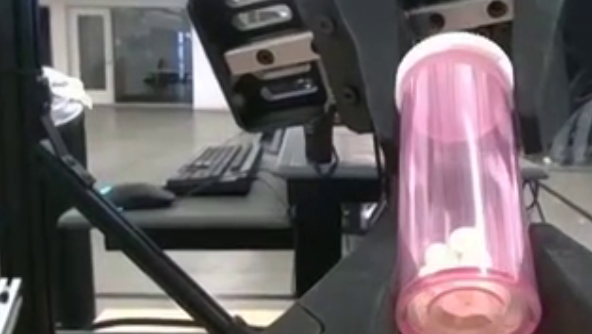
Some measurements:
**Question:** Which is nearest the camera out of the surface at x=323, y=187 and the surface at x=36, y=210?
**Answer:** The surface at x=36, y=210

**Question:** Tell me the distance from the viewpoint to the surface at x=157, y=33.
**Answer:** ~516.9 cm

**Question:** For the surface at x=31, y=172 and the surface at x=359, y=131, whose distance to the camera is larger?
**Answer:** The surface at x=31, y=172

